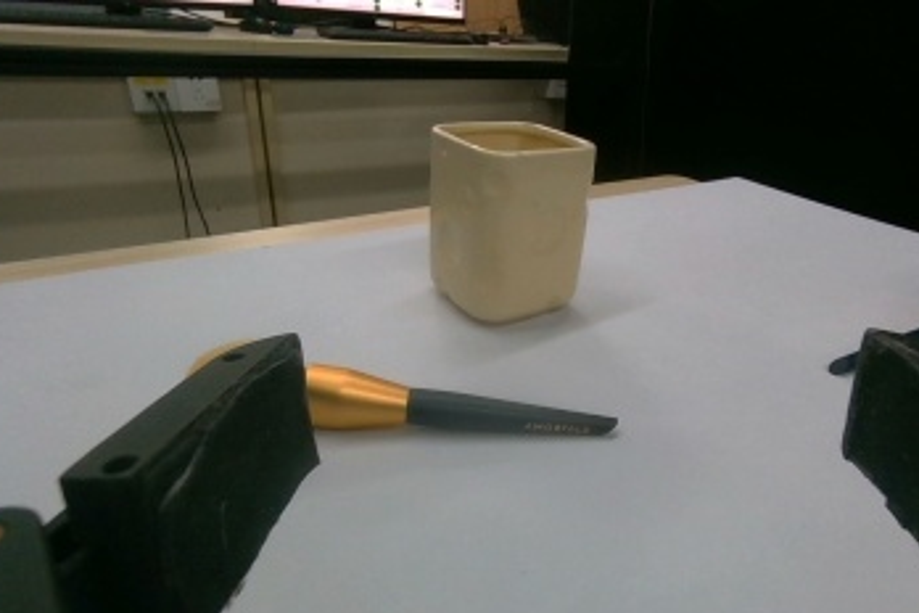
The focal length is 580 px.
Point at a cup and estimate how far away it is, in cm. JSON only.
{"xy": [510, 165], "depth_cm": 30.7}
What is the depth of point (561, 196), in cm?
33.5
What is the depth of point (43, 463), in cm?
23.2
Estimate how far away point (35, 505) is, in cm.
21.3
